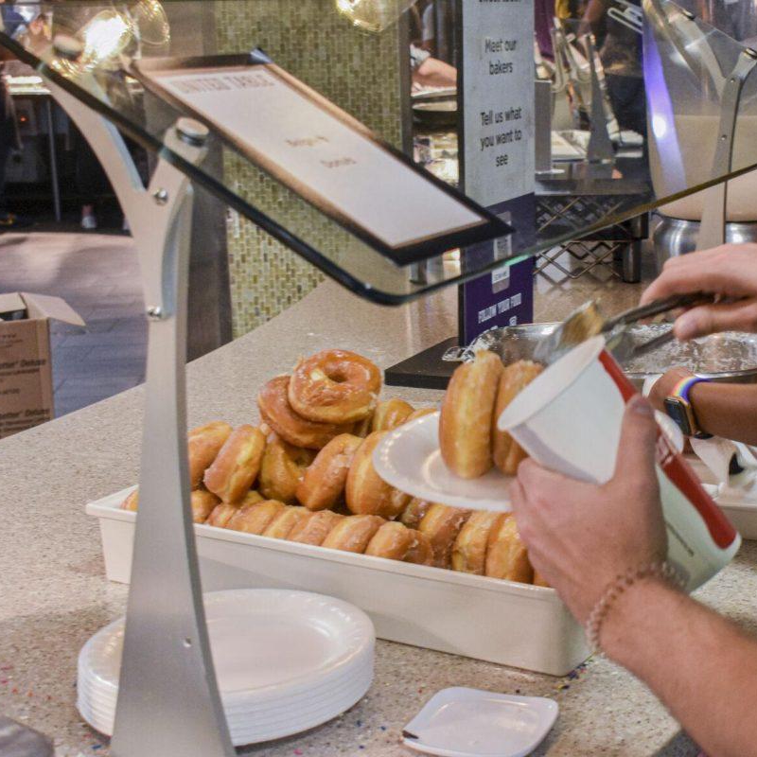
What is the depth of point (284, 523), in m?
1.25
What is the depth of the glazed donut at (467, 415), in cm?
99.3
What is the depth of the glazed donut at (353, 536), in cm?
120.9
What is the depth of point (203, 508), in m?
1.30
